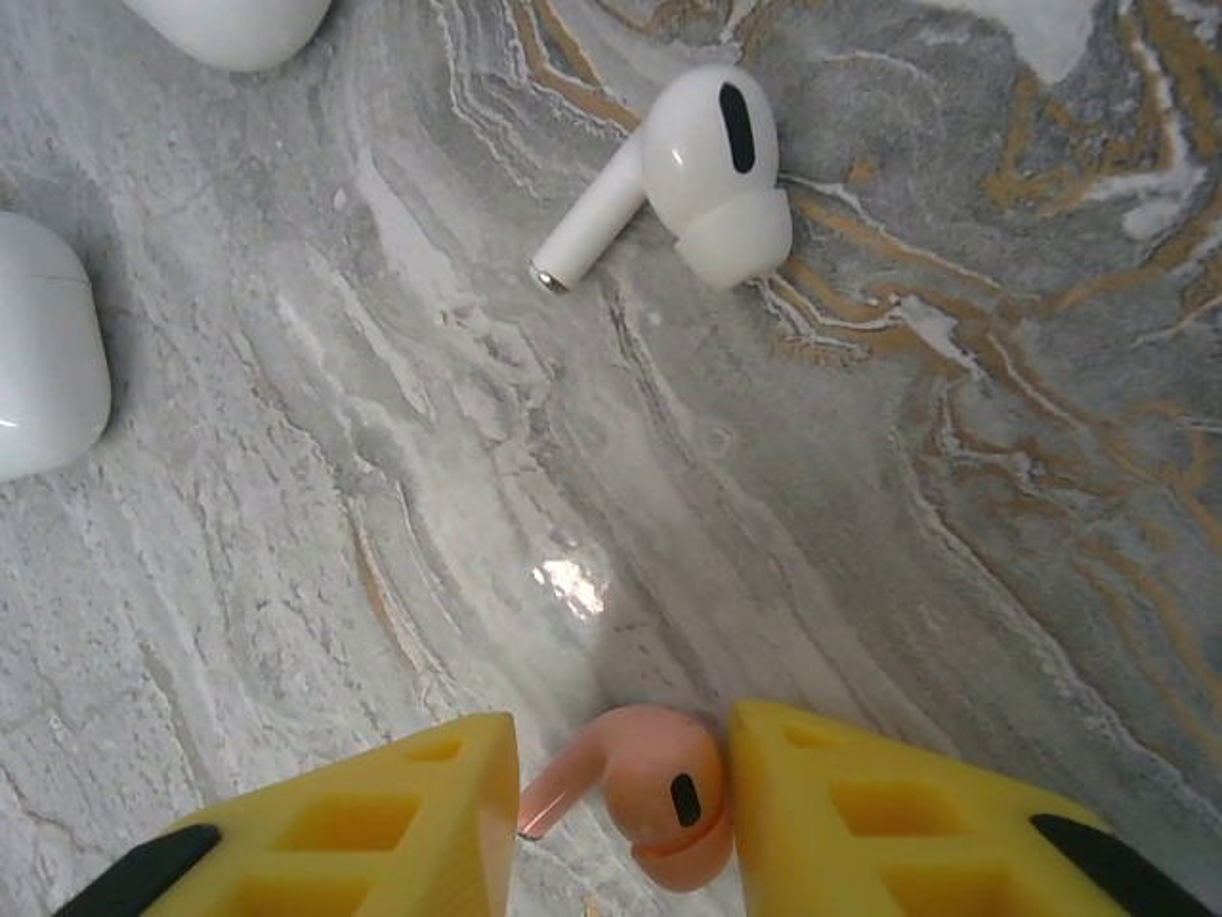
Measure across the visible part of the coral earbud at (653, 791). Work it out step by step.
Physical size: about 2.4 cm
Endpoints: (557, 756), (729, 820)
Size in the image = sqrt((729 - 557)^2 + (820 - 756)^2) = 184 px
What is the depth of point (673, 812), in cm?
8.5
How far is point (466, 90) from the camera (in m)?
0.10
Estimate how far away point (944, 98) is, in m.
0.08
